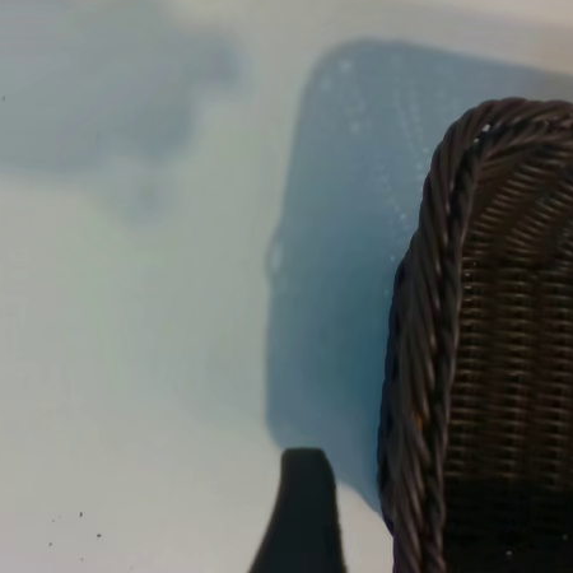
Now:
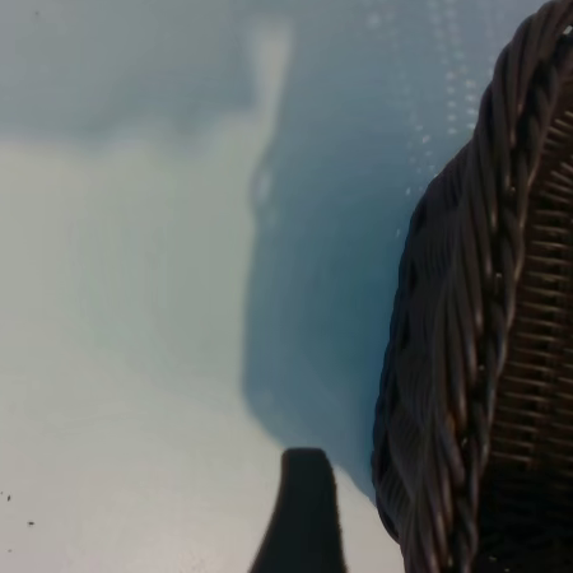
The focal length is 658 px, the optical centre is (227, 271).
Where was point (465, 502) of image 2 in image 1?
[433, 479]
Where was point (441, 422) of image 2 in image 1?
[410, 418]
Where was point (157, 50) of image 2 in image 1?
[189, 157]
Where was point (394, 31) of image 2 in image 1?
[371, 133]
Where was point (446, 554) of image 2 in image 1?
[422, 521]
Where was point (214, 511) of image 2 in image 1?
[247, 522]
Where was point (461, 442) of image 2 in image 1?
[426, 434]
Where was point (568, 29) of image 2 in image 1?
[486, 127]
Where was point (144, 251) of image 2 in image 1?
[183, 310]
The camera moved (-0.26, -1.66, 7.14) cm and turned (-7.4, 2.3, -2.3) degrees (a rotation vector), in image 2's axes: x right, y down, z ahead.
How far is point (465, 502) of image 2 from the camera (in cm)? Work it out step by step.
In image 1: (433, 479)
Lens distortion: small
Without the rotation = (433, 479) rotated by (7.4, -2.3, 2.3) degrees = (392, 394)
Shift in y = 394 - 502 = -108 px
Pixels from centre = 394 - 271 = 123 px
Depth = (focal length · move down - pixels from centre · move ahead) / shift = (658 · (-1.66) - 123 · 7.14) / (-108) = (-1092.28 - 878.22) / (-108) = -1970.5 / (-108) = 18.2 cm
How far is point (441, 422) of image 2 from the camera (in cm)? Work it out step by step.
In image 1: (410, 418)
Lens distortion: small
Without the rotation = (410, 418) rotated by (7.4, -2.3, 2.3) degrees = (374, 336)
Shift in y = 336 - 422 = -86 px
Pixels from centre = 336 - 271 = 65 px
Depth = (focal length · move down - pixels from centre · move ahead) / shift = (658 · (-1.66) - 65 · 7.14) / (-86) = (-1092.28 - 464.1) / (-86) = -1556.38 / (-86) = 18.1 cm
